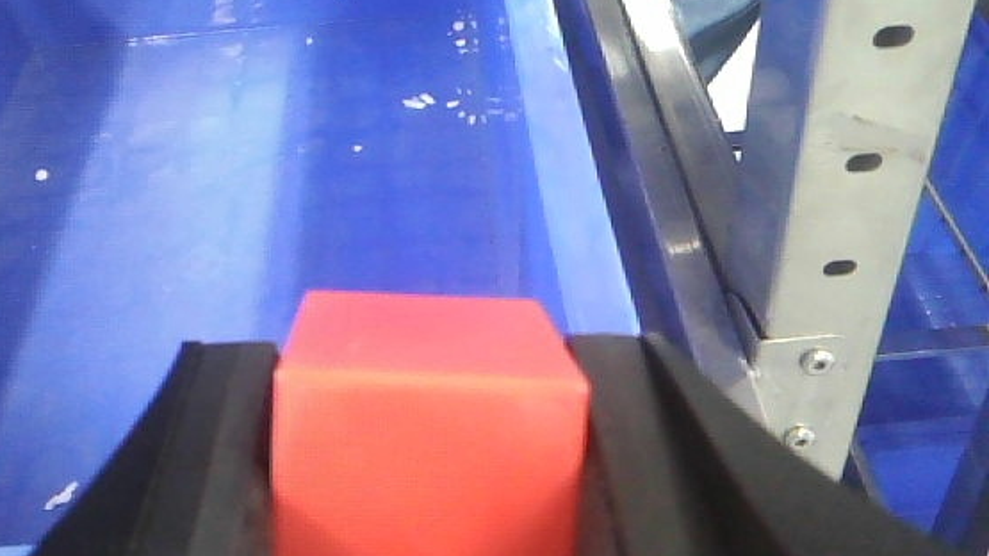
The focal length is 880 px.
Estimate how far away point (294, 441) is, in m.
0.095
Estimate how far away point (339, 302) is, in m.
0.126
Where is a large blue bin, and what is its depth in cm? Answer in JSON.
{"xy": [207, 54], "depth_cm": 59.7}
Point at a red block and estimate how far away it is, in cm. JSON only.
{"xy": [428, 416], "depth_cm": 9.4}
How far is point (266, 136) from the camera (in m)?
0.531
